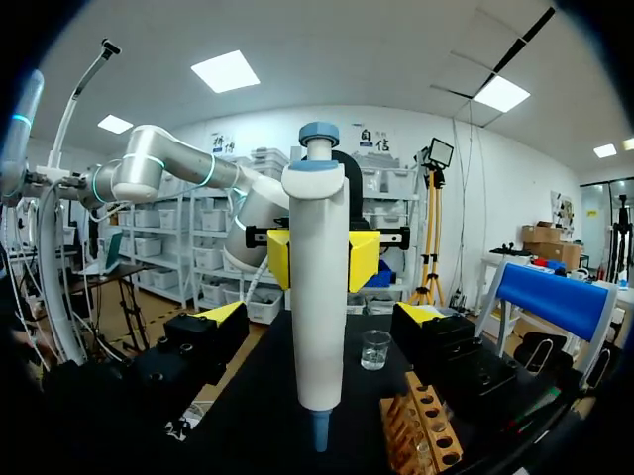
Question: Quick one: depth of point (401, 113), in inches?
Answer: Looking through the camera, point (401, 113) is about 88.9 inches away.

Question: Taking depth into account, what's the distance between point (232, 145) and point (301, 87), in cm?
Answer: A string stretched from point (232, 145) to point (301, 87) would measure 120.4 centimetres.

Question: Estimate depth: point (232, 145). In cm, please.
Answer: The camera is separated from point (232, 145) by 248.1 centimetres.

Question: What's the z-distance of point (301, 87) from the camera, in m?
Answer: Measured from the camera, point (301, 87) is 1.985 metres away.

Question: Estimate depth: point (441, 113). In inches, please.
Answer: In camera coordinates, point (441, 113) has a depth of 84.0 inches.

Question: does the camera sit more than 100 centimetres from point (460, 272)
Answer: yes

